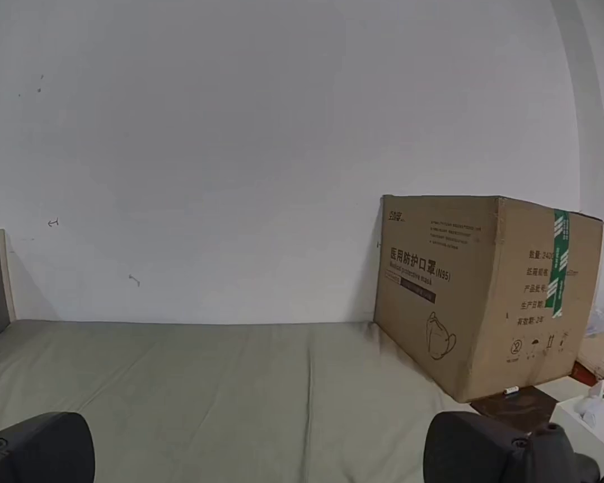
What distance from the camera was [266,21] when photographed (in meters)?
1.016

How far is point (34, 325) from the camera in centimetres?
88.3

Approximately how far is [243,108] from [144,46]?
18.04 inches

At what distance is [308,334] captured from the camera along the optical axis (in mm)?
1058

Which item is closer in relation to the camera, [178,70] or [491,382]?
[491,382]

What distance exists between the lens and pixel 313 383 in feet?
2.418

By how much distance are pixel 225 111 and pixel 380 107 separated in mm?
574

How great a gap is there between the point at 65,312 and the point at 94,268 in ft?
0.770

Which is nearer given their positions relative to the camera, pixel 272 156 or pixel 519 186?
pixel 272 156

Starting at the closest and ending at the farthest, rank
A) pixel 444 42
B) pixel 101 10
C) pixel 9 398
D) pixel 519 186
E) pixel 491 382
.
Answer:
pixel 9 398 < pixel 491 382 < pixel 101 10 < pixel 444 42 < pixel 519 186

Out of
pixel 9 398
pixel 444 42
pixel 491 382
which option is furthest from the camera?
pixel 444 42

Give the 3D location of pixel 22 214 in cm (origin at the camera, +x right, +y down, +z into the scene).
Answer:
(-107.0, -13.7, 90.3)

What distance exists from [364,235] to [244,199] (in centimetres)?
46.2

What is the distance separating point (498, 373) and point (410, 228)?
0.516 metres

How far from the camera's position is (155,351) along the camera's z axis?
2.721 feet

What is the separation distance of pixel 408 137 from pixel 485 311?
76.4cm

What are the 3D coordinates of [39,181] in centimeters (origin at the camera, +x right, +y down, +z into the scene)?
(-97.4, -25.8, 90.9)

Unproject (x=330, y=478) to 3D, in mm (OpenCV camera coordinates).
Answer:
(61, 386, 427)

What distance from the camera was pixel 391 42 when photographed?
1.108 meters

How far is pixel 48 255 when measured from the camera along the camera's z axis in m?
0.947

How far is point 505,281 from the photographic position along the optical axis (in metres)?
0.637

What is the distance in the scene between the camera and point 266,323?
112.9 cm
